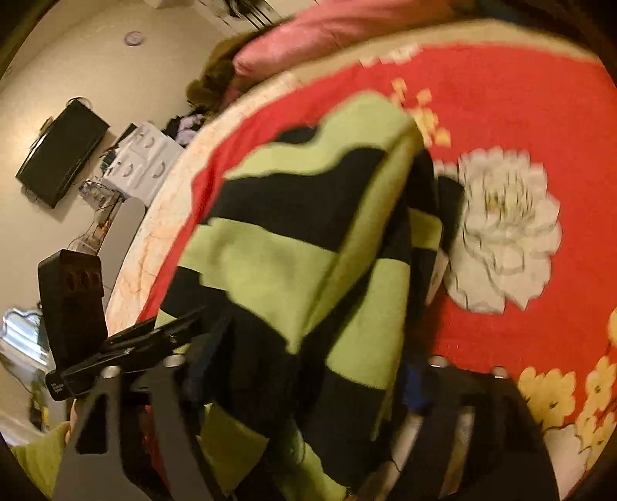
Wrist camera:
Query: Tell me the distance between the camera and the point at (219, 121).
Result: About 75.5 centimeters
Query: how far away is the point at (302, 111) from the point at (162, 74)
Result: About 246.4 centimeters
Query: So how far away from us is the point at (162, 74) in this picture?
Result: About 151.4 centimeters
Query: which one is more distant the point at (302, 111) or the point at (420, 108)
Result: The point at (302, 111)
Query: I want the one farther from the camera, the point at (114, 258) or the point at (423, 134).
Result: The point at (114, 258)
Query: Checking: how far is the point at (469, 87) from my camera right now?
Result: About 14.9 centimeters
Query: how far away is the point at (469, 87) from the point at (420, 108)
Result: About 6.6 centimeters
